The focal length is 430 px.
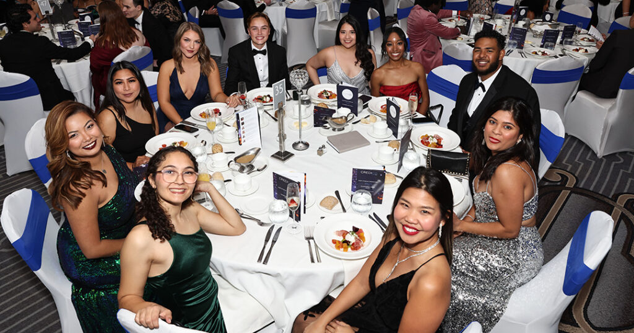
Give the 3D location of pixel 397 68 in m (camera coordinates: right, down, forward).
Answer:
(0.72, -0.88, 3.91)

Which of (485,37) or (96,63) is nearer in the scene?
(485,37)

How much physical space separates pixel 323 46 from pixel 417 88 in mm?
3485

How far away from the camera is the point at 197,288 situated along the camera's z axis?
74.4 inches

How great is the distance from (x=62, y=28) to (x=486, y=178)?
18.6 feet

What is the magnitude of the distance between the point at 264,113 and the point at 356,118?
2.31ft

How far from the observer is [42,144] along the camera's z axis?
2578 millimetres

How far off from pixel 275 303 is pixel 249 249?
280 mm

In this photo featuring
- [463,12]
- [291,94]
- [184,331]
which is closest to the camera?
[184,331]

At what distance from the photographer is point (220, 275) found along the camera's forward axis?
6.89 feet

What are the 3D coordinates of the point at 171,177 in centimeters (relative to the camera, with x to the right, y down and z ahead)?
(-60, 5, 178)

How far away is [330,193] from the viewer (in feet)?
7.78

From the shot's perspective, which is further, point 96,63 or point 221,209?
point 96,63

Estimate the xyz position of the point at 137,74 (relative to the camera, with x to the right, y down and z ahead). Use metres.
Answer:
(-1.24, -0.64, 3.00)

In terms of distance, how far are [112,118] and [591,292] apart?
137 inches

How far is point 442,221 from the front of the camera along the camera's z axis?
68.5 inches

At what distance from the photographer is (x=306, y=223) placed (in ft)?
7.07

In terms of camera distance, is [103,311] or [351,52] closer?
[103,311]

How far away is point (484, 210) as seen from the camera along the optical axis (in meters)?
2.29

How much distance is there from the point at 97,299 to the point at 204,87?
86.0 inches

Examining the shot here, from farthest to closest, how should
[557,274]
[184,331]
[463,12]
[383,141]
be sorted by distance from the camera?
[463,12]
[383,141]
[557,274]
[184,331]

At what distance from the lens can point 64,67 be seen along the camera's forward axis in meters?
4.39

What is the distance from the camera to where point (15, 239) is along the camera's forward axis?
183 cm
